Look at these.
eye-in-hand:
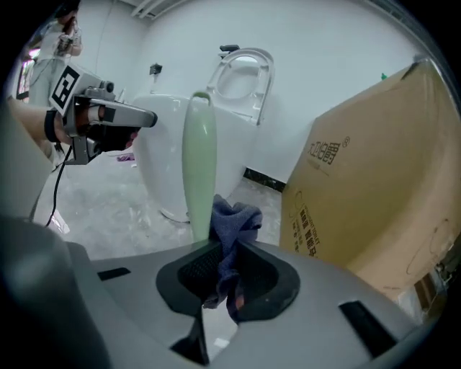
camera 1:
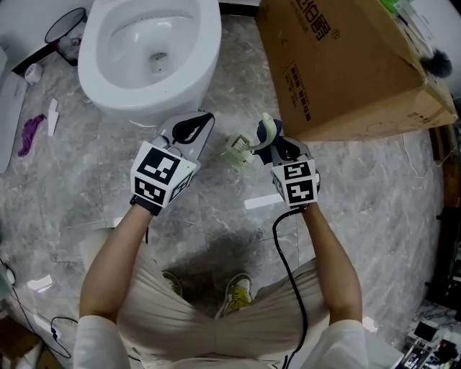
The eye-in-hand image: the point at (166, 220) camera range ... 399 mm
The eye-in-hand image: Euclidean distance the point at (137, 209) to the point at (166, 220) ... 154 mm
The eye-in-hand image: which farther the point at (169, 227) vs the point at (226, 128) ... the point at (169, 227)
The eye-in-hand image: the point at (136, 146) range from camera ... 219 mm
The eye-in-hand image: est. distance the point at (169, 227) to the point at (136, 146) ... 309 mm
